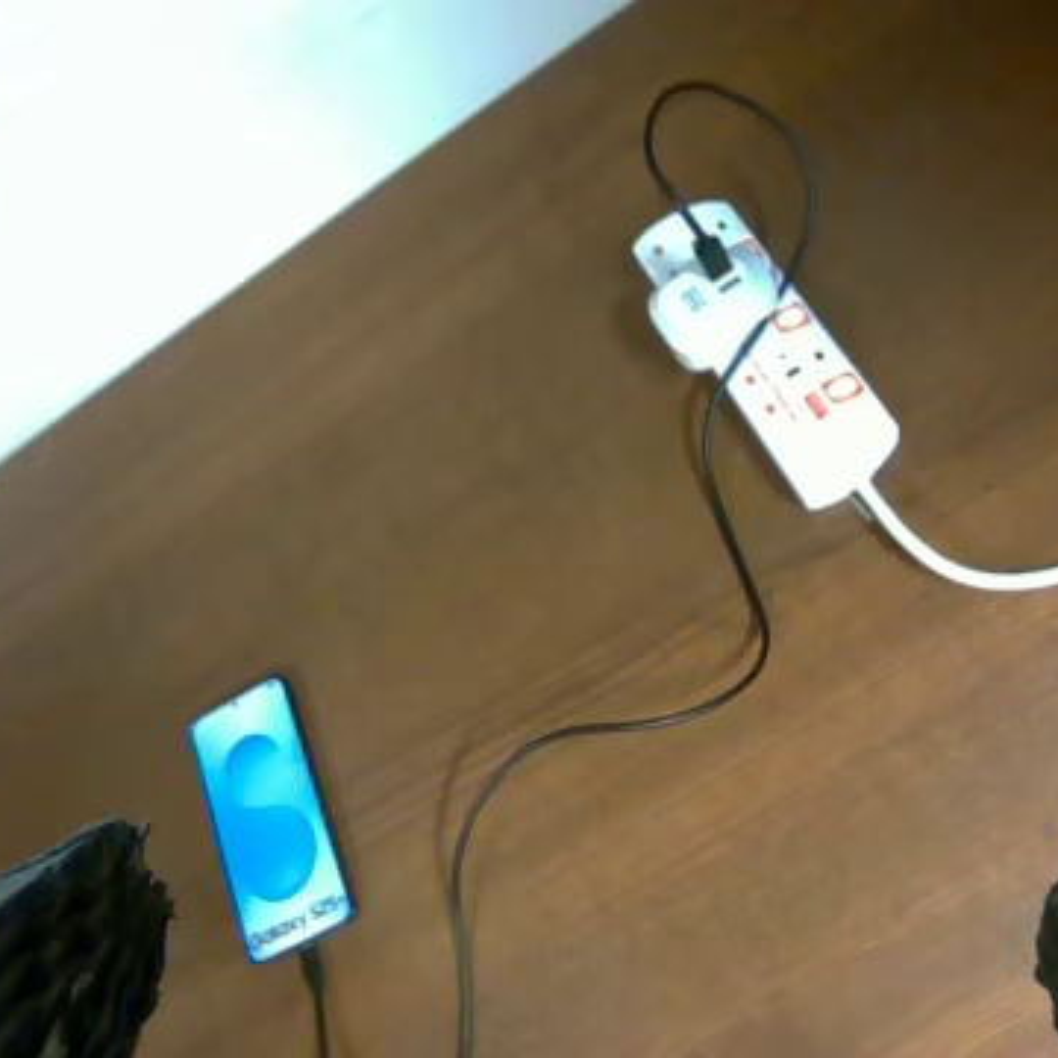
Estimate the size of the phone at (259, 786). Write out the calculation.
Actual size ≈ 15.6 cm
Endpoints: (233, 697), (305, 943)
Size in the image = √((305 − 233)² + (943 − 697)²) = 256 px
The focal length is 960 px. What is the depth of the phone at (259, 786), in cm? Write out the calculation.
Depth = focal length × actual size / size in the image = 960 × 15.6 / 256 = 58.5 cm
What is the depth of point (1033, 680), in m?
0.484
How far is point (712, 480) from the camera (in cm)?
56.2
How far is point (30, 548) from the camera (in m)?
0.704
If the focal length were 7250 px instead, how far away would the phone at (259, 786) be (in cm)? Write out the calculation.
Depth = focal length × actual size / size in the image = 7250 × 15.6 / 256 = 441.8 cm
